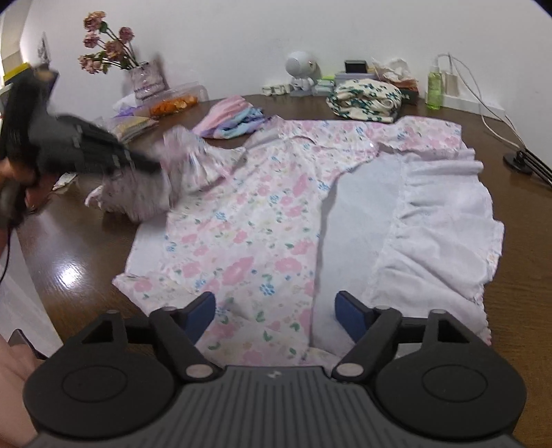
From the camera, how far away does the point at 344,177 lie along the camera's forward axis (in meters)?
0.28

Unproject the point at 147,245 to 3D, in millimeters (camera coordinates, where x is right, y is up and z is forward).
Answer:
(-138, -12, 253)

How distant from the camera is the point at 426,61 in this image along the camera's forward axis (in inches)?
17.69

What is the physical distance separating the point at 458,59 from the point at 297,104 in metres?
0.44

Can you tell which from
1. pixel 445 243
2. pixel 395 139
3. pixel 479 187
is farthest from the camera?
pixel 395 139

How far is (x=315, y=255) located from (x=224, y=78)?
83.7 centimetres

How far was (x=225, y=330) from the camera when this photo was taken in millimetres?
160

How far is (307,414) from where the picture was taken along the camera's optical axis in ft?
0.14

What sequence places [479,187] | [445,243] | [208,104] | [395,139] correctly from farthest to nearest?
[208,104]
[395,139]
[479,187]
[445,243]

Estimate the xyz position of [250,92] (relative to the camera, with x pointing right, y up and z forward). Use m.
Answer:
(-0.087, 0.479, 0.774)

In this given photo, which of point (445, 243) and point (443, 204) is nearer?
point (445, 243)

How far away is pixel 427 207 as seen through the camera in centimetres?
20.3

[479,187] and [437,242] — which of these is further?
[479,187]

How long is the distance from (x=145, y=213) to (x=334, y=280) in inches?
9.17

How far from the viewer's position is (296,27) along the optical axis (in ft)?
1.81

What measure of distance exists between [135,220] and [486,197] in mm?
413

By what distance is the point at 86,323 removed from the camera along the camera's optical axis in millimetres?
190

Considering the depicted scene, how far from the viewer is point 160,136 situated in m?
0.60

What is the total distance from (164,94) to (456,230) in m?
1.09

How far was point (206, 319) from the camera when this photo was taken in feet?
0.39

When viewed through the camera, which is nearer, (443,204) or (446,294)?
(446,294)

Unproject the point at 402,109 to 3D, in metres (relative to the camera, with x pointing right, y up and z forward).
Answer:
(0.268, 0.265, 0.454)
